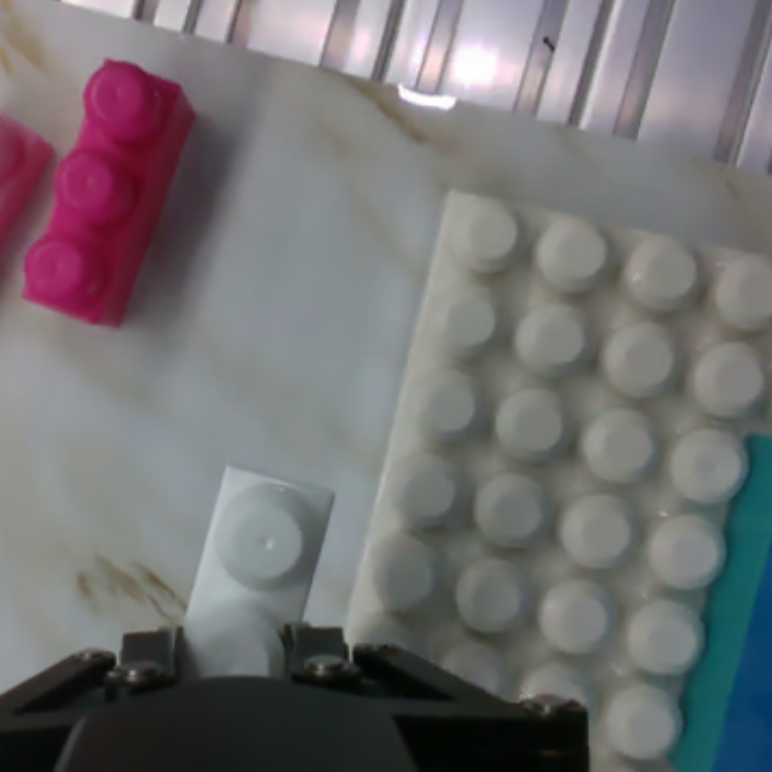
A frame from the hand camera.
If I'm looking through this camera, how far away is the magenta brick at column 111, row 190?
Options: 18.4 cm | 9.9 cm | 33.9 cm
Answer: 33.9 cm
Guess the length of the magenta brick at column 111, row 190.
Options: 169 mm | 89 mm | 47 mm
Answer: 89 mm
